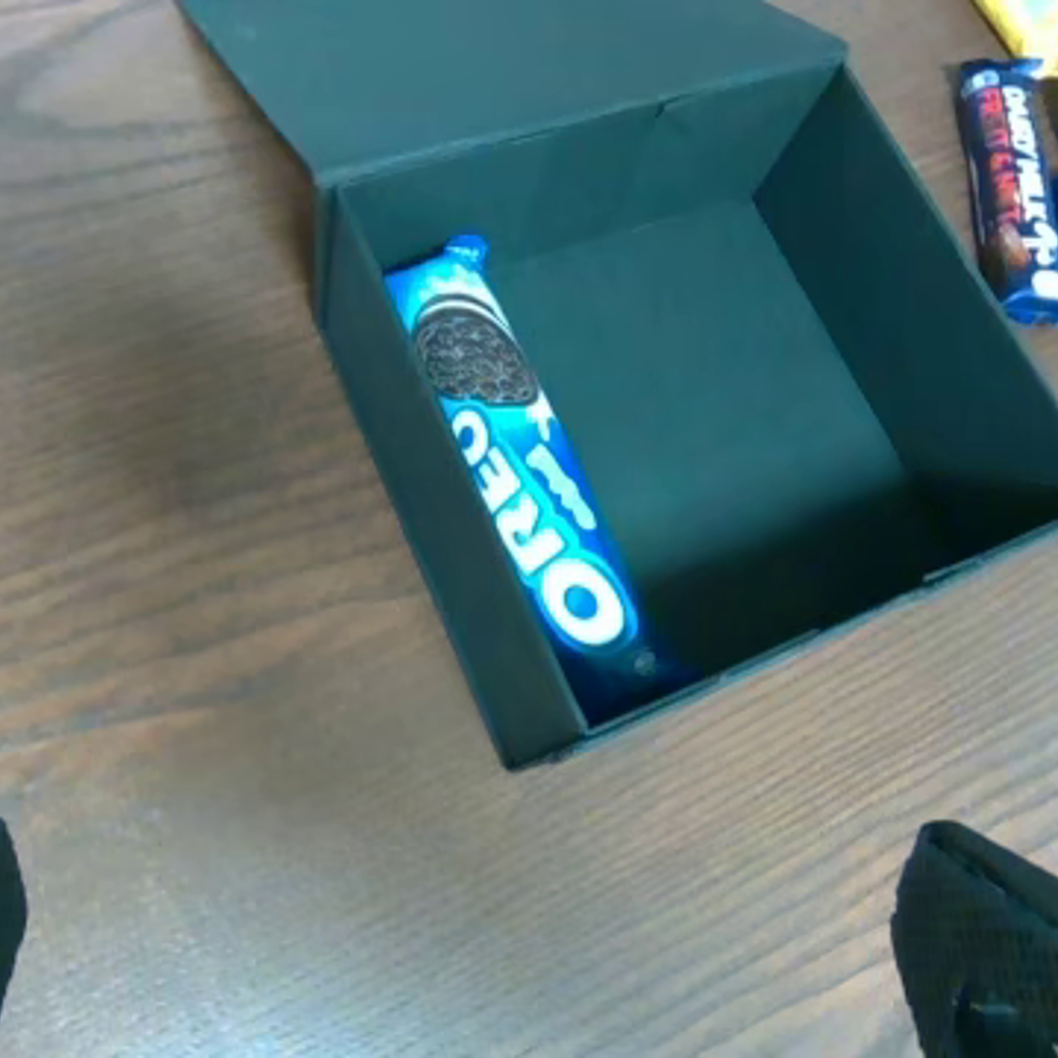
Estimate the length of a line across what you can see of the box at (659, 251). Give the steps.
True size ≈ 21.7 cm
Edges: (348, 389), (894, 148)
Size in pixels = √((894 − 348)² + (389 − 148)²) = 597 px
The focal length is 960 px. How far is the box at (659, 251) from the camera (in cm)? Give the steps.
Depth = focal length × true size / size in pixels = 960 × 21.7 / 597 = 34.9 cm
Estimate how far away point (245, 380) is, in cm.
34.9
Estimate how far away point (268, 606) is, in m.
0.324
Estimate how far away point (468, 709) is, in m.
0.324
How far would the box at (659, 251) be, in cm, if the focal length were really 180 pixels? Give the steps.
Depth = focal length × true size / size in pixels = 180 × 21.7 / 597 = 6.5 cm
